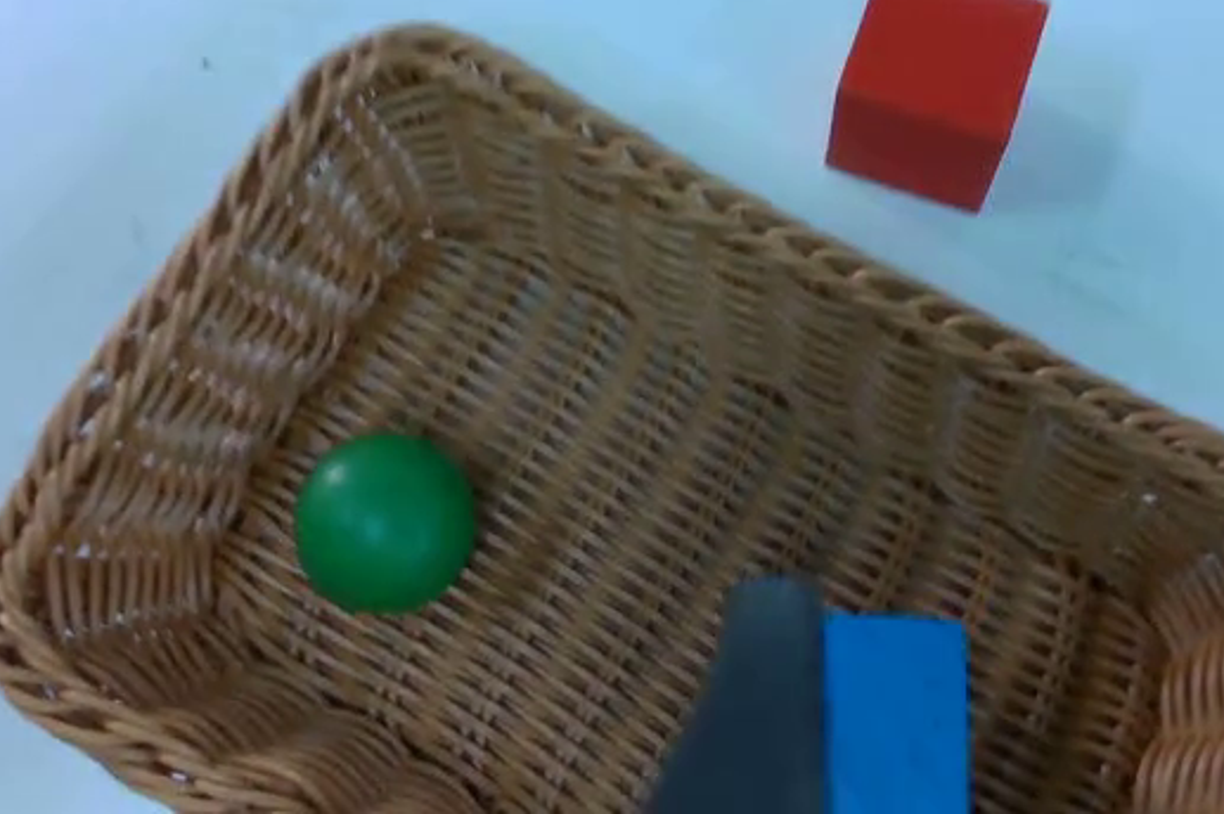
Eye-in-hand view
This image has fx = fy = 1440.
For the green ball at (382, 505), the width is 4.4 cm.
